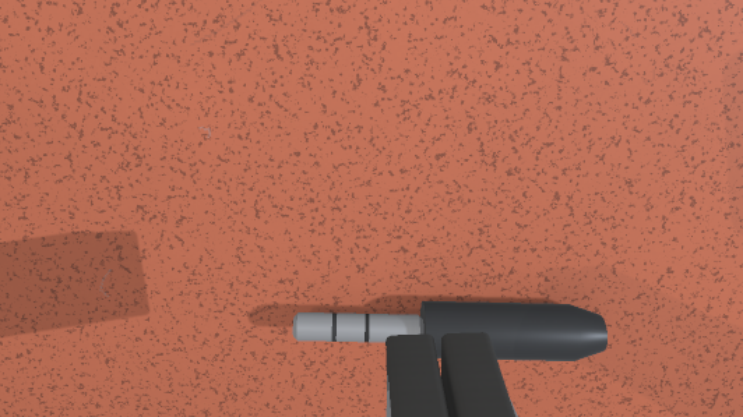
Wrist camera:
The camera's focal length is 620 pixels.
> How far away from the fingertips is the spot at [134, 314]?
88 millimeters
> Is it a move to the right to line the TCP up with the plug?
yes
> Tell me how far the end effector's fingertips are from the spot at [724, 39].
92 millimeters
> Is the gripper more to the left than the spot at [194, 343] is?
no
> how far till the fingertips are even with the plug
41 millimeters
